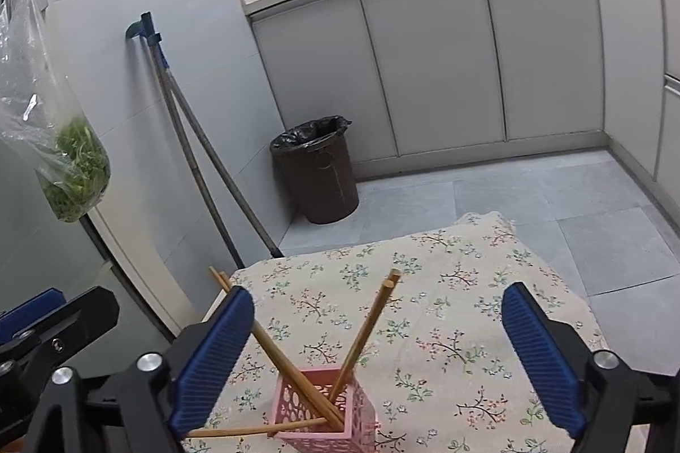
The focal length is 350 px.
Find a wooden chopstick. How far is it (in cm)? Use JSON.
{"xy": [345, 373], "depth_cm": 27.8}
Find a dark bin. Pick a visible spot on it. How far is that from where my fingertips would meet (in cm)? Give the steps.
Where the fingertips would meet: at (381, 293), depth ≈ 12.9 cm
Dark bin: at (310, 154), depth ≈ 103.8 cm
Forward = object depth − fingertip depth = 103.8 − 12.9 = 90.9 cm
Right of the fingertips ≈ -20.7 cm
Down from the fingertips ≈ -16.8 cm
Straight-line distance = √(forward² + right² + down²) = √(90.9² + (-20.7)² + (-16.8)²) = 94.7 cm
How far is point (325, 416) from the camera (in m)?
0.285
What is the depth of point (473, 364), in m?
0.359
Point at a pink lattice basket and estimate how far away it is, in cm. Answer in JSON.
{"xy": [320, 444], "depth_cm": 25.9}
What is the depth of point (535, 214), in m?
0.965
